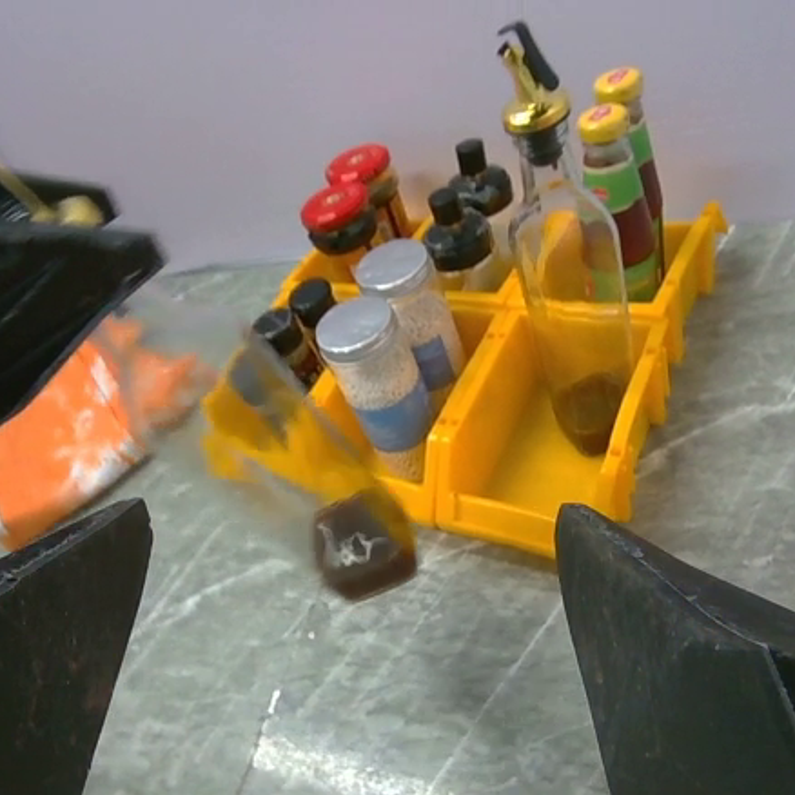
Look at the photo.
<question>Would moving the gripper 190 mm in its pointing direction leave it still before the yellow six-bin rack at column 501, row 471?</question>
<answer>yes</answer>
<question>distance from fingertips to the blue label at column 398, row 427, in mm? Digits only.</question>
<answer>384</answer>
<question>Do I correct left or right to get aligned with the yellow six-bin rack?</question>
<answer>right</answer>
